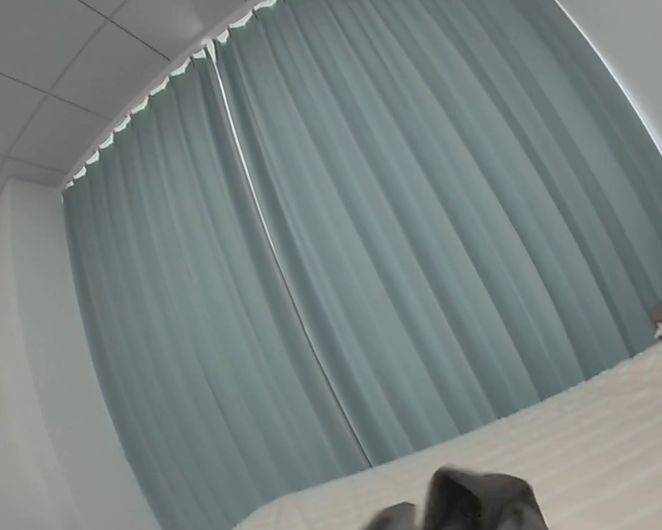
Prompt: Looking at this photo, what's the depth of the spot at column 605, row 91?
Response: The depth is 121.3cm.

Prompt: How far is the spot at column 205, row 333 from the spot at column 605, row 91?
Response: Straight line: 221.6cm.

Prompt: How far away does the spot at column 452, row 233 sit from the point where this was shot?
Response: That's 144.0cm.

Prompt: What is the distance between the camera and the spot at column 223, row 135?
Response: About 202.9cm from the camera.

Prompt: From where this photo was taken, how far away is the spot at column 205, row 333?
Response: It's about 193.7cm away.

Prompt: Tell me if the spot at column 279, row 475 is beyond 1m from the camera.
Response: yes

